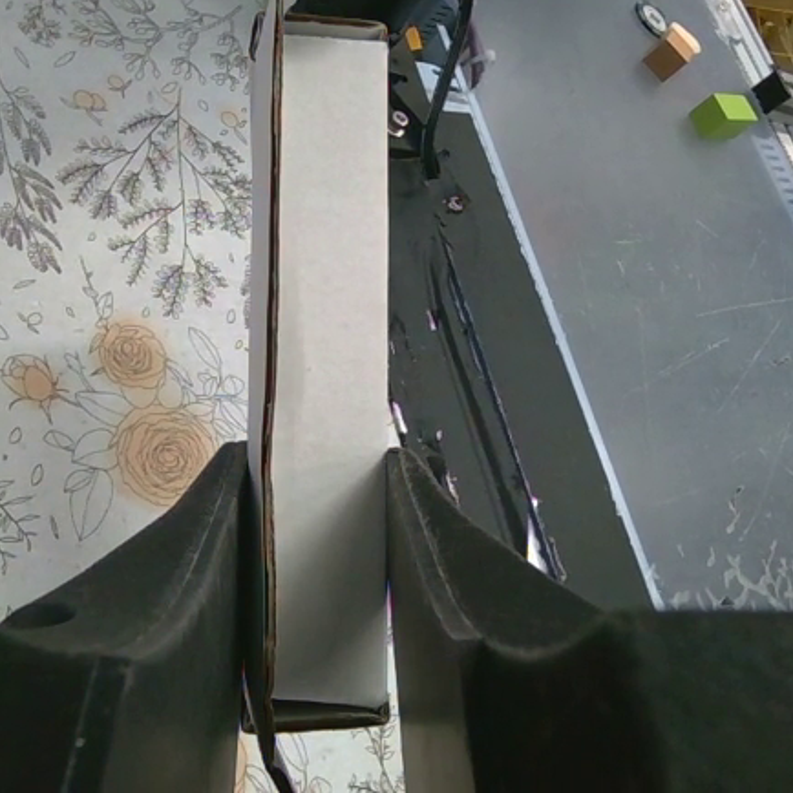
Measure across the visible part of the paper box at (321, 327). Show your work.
Physical size ≈ 2.5 cm
Edge pixels: (251, 327), (386, 327)
Apparent size = 386 - 251 = 135 px
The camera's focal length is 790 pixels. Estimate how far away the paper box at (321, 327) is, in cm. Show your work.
Distance = focal length * physical size / apparent size = 790 * 2.5 / 135 = 14.6 cm
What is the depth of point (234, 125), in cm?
37.8
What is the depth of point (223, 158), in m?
0.37
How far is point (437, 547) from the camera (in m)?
0.10
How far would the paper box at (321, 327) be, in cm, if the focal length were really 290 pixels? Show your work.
Distance = focal length * physical size / apparent size = 290 * 2.5 / 135 = 5.4 cm
